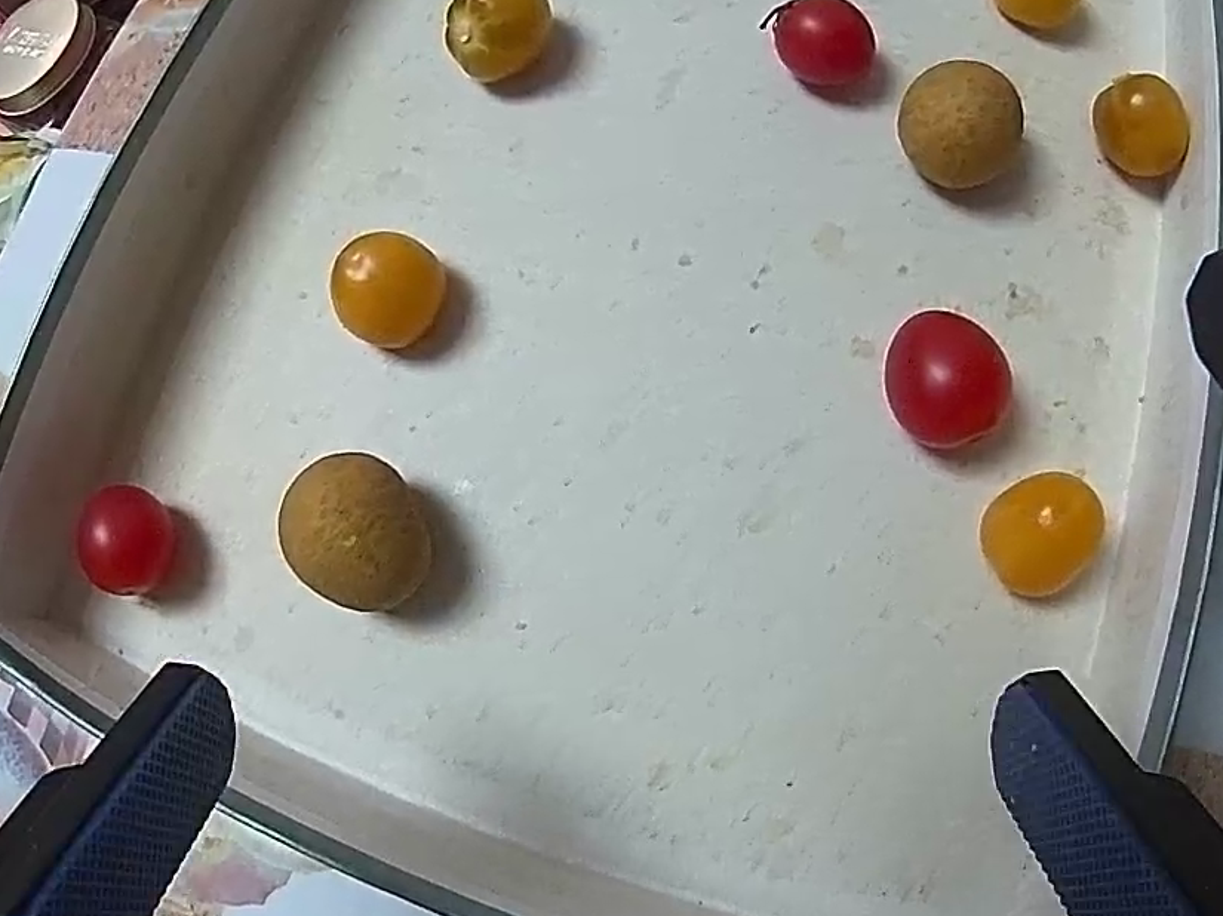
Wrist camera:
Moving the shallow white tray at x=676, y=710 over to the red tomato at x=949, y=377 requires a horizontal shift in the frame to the right.
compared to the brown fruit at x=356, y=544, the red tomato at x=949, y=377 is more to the right in this shot.
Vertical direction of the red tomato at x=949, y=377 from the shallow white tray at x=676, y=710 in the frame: up
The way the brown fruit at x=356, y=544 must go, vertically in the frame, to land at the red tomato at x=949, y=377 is up.
